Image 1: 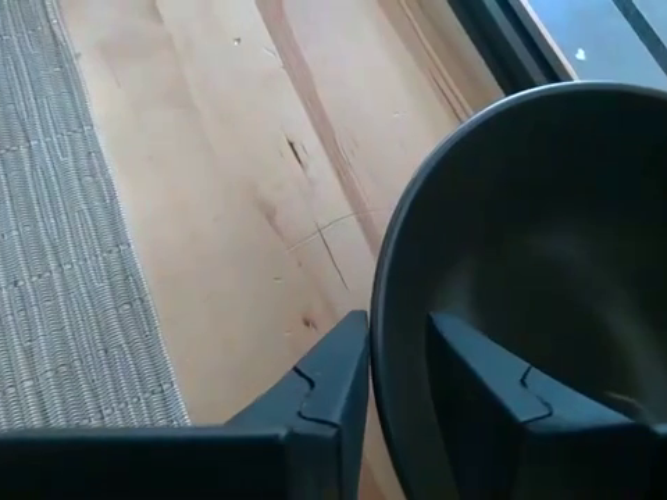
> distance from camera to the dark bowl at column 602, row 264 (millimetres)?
138
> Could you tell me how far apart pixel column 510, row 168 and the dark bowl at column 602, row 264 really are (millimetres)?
46
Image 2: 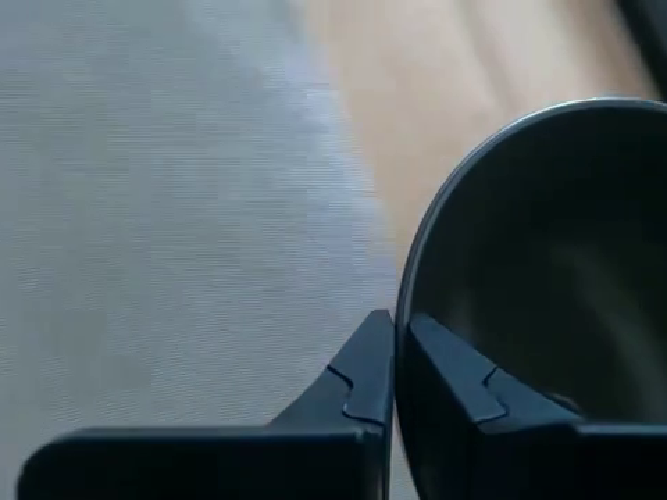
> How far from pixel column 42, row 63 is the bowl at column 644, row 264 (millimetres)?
243
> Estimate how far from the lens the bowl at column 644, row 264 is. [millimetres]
138
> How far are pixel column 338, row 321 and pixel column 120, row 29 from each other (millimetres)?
159
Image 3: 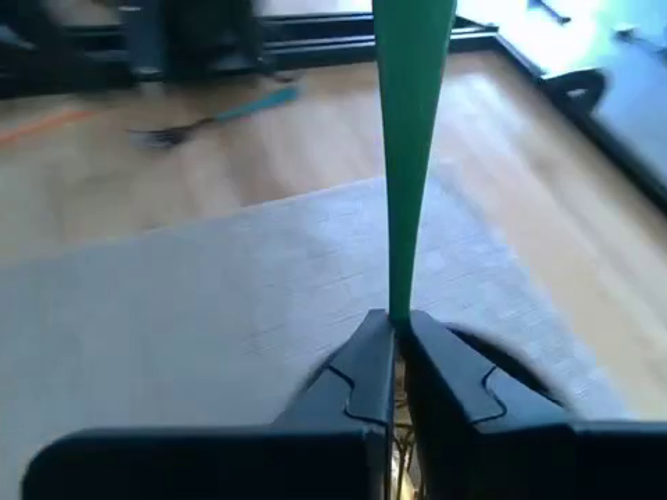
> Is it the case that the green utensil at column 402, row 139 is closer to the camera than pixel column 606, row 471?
No
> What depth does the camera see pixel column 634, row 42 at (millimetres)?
2632
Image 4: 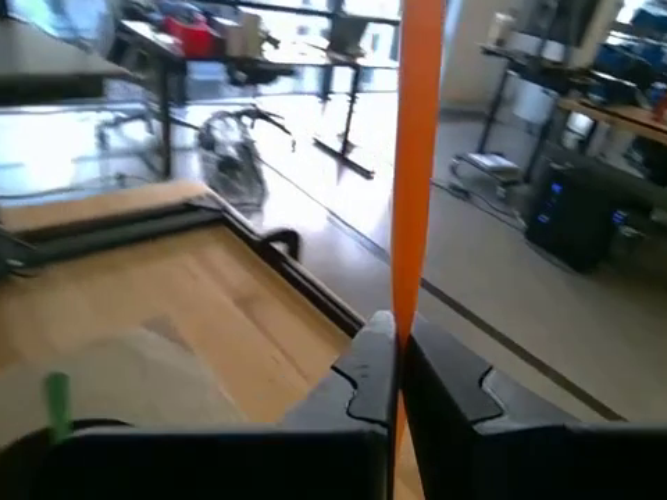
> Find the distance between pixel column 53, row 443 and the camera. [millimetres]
363
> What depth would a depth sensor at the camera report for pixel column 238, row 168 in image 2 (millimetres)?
196
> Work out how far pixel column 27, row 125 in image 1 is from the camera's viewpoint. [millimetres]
186
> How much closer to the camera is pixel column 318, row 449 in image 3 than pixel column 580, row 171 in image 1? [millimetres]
95
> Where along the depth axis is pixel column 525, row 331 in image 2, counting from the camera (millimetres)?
138
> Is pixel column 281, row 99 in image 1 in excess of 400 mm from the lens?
No
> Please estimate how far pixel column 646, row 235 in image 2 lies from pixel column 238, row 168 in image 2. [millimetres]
155
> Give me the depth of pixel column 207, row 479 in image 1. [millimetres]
36
